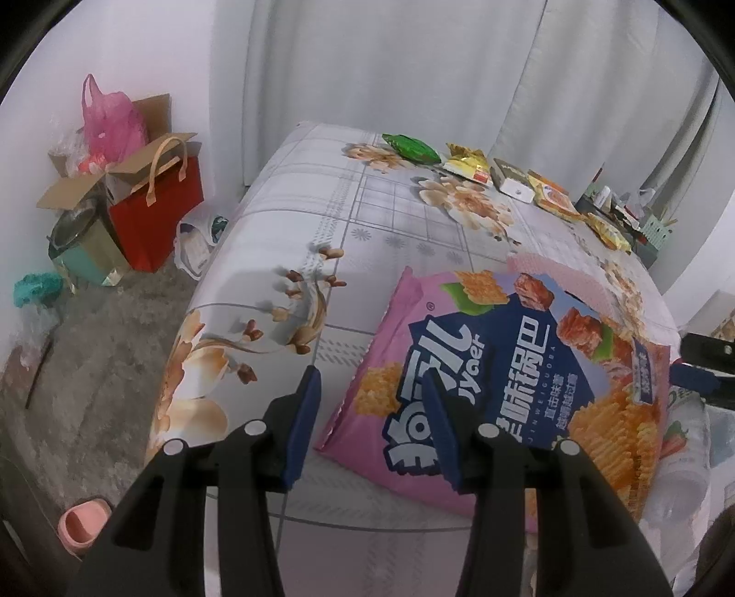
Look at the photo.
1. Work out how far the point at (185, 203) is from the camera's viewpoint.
Roughly 76.1cm.
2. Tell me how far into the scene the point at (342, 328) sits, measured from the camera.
That's 14.8cm.
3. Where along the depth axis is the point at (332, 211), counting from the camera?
About 21.6cm from the camera.
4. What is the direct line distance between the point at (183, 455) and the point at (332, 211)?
It's about 19.8cm.
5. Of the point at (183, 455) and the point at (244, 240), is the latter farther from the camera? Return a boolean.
true
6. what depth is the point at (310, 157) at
Roughly 28.4cm.
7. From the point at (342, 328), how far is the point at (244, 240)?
The distance is about 10.0cm.
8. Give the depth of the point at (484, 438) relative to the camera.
I'd say 7.1cm.
